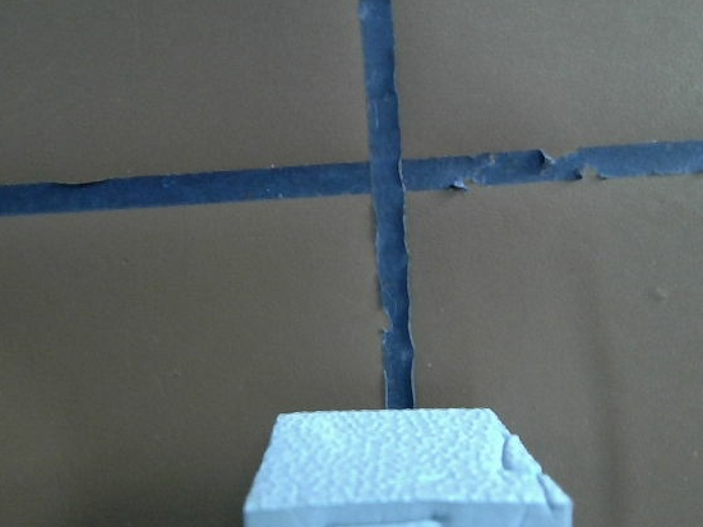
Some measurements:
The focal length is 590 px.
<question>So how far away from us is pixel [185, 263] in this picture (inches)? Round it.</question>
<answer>The depth is 7 inches.</answer>
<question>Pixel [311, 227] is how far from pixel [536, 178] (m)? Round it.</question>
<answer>They're about 0.07 metres apart.</answer>
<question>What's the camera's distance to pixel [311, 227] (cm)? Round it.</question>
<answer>It's about 18 centimetres away.</answer>
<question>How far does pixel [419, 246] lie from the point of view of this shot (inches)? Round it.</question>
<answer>Close to 7 inches.</answer>
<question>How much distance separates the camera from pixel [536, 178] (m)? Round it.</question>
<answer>Depth: 0.18 metres.</answer>
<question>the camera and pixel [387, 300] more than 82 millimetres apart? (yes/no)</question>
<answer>yes</answer>
